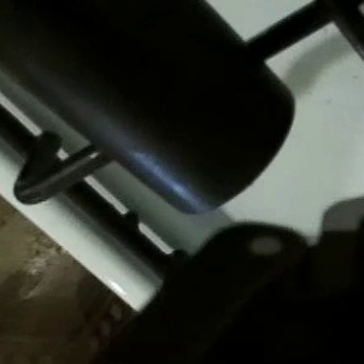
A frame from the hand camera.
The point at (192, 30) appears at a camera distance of 19cm.
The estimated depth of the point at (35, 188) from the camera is 25cm.
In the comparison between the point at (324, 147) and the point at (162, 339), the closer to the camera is the point at (162, 339).
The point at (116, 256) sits 30cm from the camera.
